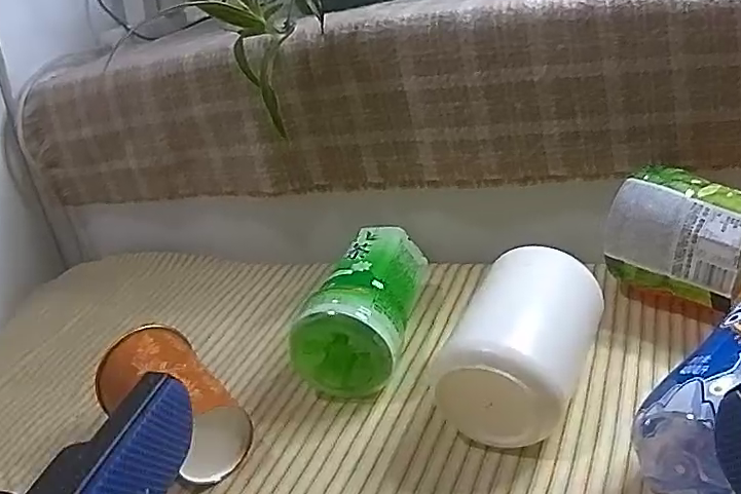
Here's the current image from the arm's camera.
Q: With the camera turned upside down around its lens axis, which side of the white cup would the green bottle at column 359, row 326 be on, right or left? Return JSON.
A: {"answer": "right"}
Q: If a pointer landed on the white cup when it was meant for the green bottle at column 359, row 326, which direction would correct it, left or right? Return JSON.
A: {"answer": "left"}
